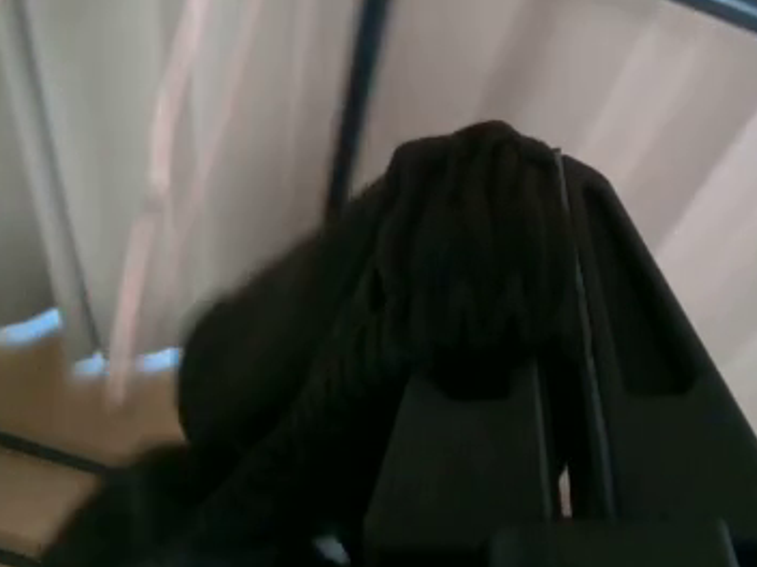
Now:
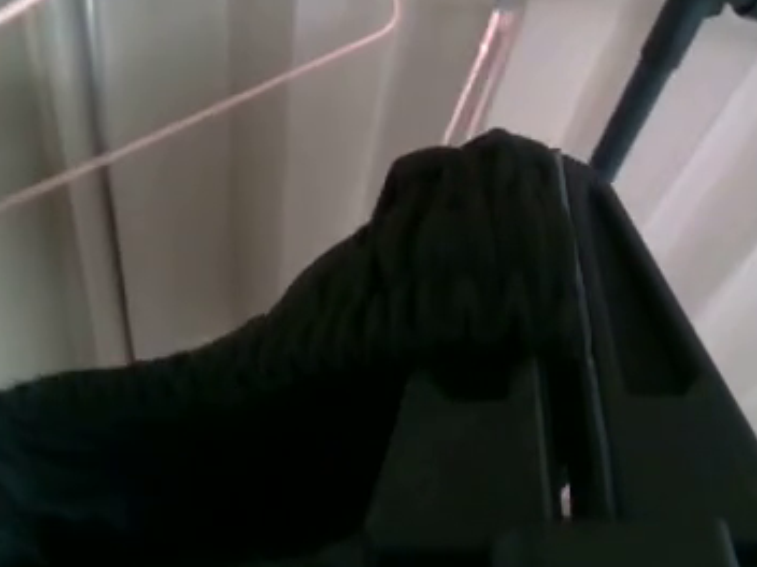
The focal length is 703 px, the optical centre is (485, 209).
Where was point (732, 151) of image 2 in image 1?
[653, 125]
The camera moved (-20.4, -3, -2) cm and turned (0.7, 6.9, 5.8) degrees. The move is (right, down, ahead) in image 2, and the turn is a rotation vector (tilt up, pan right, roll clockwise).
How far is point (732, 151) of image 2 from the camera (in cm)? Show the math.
In image 1: (653, 125)
Lens distortion: small
Corrected for the turn = (653, 125) rotated by (-0.7, -6.9, -5.8) degrees = (557, 123)
Disparity in x = 557 - 732 = -175 px
Pixels from centre = 557 - 485 = 72 px
Depth = (focal length · move right - pixels from centre · move ahead) / disparity = (703 · (-20.4) - 72 · (-2)) / (-175) = (-14341.2 - (-144)) / (-175) = -14197.2 / (-175) = 81.1 cm
